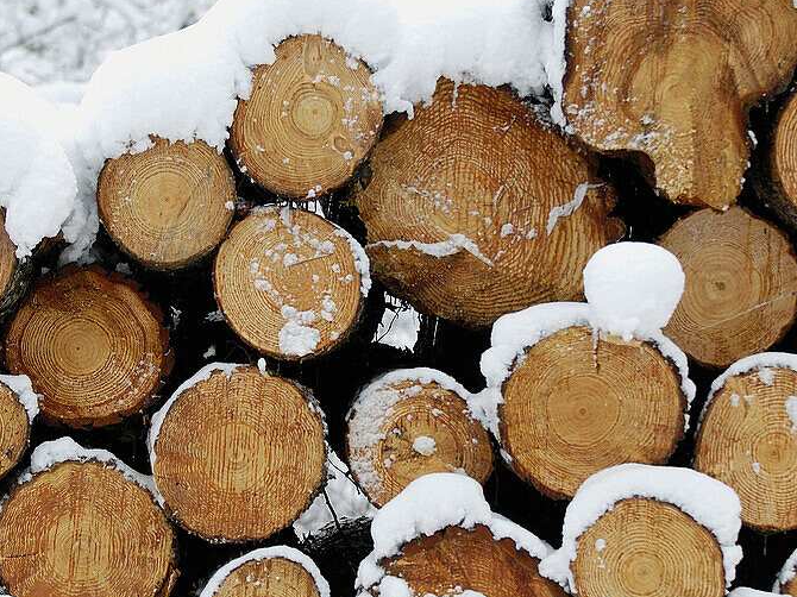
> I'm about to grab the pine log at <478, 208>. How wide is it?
roughly 0.41 m
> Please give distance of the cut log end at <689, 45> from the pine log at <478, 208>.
Roughly 0.42 m.
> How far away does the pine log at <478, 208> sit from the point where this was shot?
Approximately 1.90 m.
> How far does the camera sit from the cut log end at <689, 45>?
Somewhere near 1.76 m.
